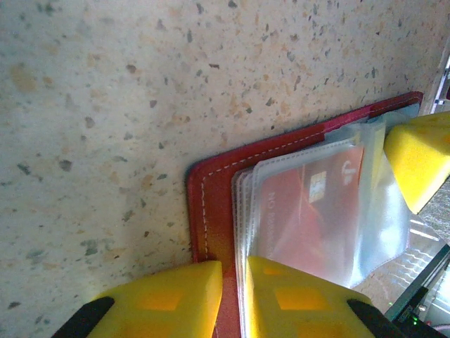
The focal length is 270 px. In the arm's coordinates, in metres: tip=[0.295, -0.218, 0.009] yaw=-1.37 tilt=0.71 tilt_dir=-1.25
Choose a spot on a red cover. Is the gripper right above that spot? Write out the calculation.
Red cover: pixel (209, 203)
Where the gripper would land: (228, 269)
Offset right in the picture ≈ -0.007 m
Offset up in the picture ≈ 0.027 m
Picture right, in the arm's axes = (cos(yaw), sin(yaw)) = (cos(-1.37), sin(-1.37)) = (0.199, -0.980)
Picture up, in the arm's axes = (-sin(yaw), cos(yaw)) = (0.980, 0.199)
Move = offset right × picture right + offset up × picture up = -0.007 × (0.199, -0.980) + 0.027 × (0.980, 0.199) = (0.025, 0.012) m
Goal = tip + move = (0.295, -0.218) + (0.025, 0.012) = (0.320, -0.206) m
Distance to move = √(0.025² + 0.012²) = 0.028 m
Lined up (within 0.02 m)? 0.028 ≥ 0.02, so no
